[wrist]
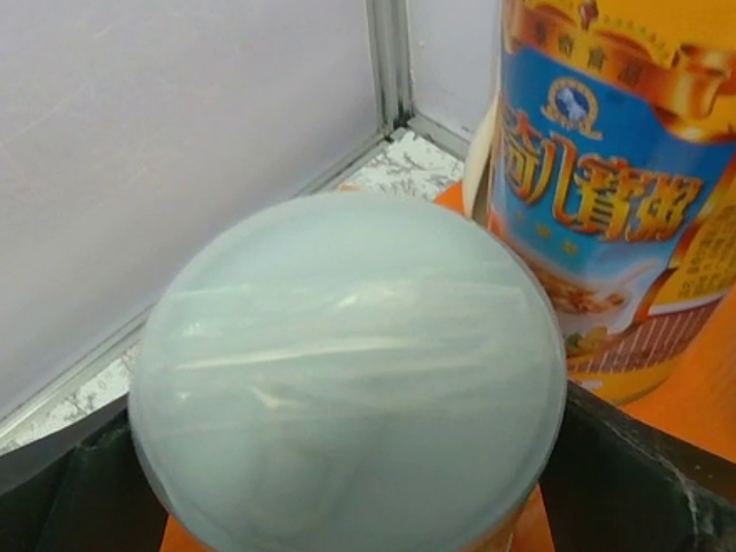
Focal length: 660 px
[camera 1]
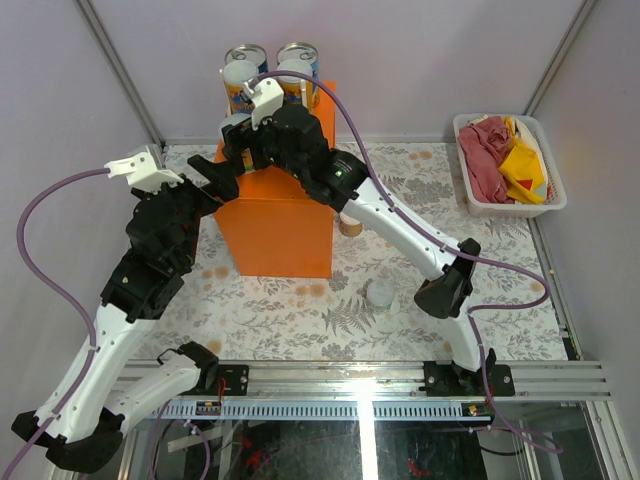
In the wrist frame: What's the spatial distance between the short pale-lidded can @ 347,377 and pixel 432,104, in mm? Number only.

707

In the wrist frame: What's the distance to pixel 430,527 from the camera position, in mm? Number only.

93

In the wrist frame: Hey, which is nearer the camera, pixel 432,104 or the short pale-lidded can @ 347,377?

short pale-lidded can @ 347,377

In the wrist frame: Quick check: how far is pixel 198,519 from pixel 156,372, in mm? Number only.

26

